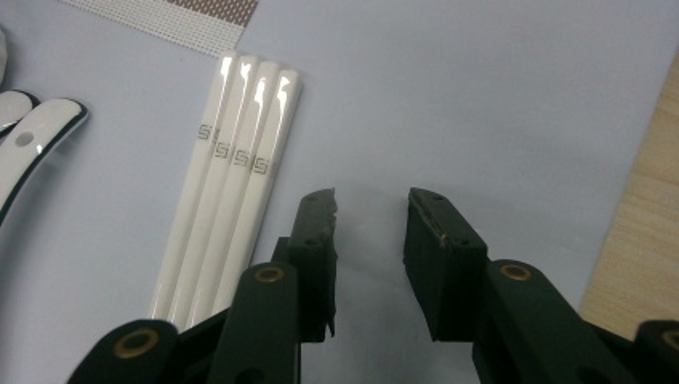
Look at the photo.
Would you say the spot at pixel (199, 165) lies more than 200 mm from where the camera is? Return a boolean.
False
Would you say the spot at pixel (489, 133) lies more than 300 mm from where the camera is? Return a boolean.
False
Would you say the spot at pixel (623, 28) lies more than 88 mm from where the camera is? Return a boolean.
True
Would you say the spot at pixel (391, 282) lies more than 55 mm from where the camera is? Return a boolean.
True
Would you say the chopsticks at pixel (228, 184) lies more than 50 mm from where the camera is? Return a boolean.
True
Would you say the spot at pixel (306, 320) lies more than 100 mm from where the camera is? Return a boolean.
False
